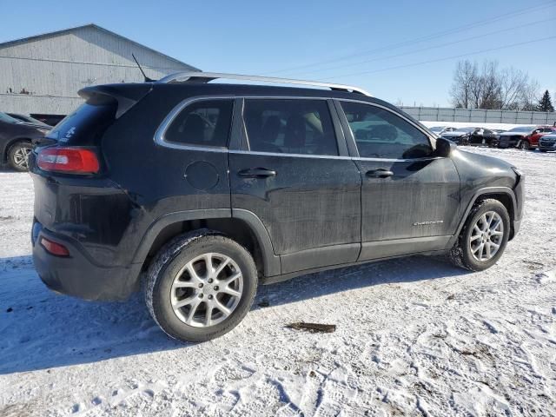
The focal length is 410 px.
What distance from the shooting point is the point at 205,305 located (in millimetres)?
2988

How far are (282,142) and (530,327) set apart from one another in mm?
2345

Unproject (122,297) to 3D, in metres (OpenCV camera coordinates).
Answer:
(-1.06, 0.61, 2.82)

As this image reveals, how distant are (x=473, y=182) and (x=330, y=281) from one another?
1.71 metres

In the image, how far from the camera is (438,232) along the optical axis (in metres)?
3.95

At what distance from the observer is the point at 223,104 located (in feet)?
9.95

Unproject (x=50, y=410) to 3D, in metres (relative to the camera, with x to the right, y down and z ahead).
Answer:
(-1.24, 1.10, 2.26)

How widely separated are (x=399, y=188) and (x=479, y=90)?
88035 mm

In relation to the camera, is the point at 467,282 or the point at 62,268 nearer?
the point at 62,268

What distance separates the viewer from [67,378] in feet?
8.35

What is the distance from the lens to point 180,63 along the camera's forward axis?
2909 centimetres

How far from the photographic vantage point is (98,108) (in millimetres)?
2863

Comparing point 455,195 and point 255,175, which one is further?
point 455,195

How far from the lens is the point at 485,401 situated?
2326 millimetres

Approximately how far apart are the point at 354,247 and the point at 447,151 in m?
1.35

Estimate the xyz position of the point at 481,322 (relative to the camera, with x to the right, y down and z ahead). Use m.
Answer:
(1.59, 0.89, 3.22)

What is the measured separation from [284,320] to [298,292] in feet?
1.80

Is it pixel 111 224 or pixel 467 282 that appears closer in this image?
pixel 111 224

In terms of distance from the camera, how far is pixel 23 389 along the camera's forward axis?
2424mm

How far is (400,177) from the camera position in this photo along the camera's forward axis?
3.63 metres

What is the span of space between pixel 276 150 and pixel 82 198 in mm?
1391
